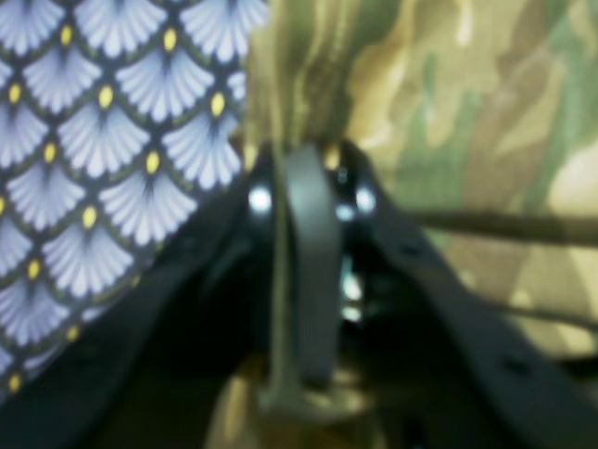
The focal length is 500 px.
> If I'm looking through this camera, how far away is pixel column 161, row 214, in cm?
It's roughly 16.2cm from the lens.
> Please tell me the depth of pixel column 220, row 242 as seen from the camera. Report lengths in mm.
88mm, roughly.
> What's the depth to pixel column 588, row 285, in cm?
That's 11.9cm.
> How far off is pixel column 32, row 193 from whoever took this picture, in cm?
Depth: 17.3cm.
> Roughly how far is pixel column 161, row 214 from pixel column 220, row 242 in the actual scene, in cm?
The distance is about 8.1cm.
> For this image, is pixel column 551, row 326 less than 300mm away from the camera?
yep
